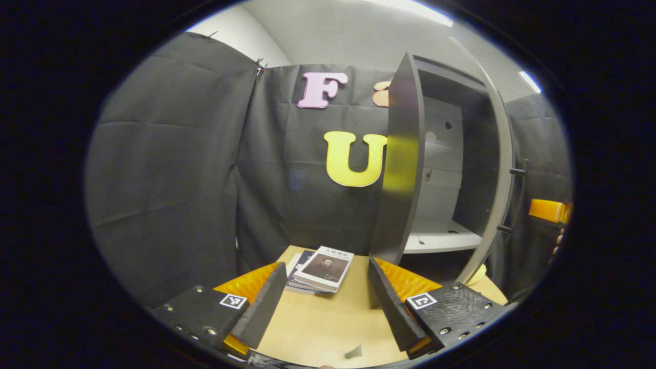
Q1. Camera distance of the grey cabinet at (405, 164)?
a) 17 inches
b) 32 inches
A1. a) 17 inches

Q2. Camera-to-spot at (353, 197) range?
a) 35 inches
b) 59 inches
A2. a) 35 inches

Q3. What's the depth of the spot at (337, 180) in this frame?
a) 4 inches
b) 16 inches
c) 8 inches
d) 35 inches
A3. d) 35 inches

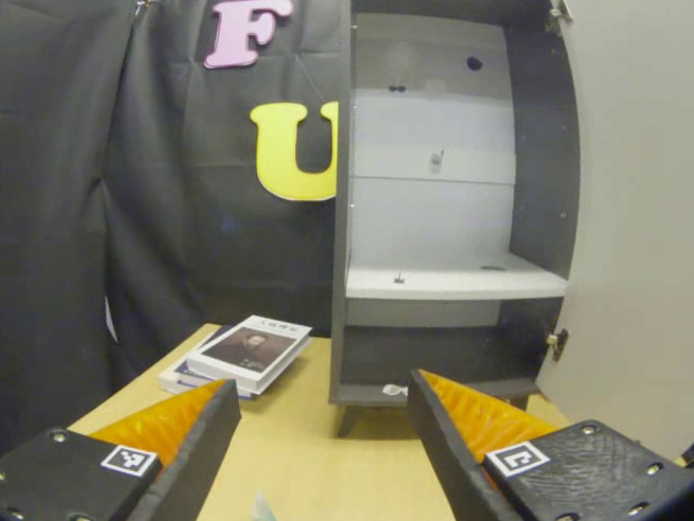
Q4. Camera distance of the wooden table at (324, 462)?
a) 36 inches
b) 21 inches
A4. b) 21 inches

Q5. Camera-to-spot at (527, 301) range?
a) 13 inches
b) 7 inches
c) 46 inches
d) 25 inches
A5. d) 25 inches

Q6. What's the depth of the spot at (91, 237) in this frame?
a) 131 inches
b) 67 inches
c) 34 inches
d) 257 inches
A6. c) 34 inches

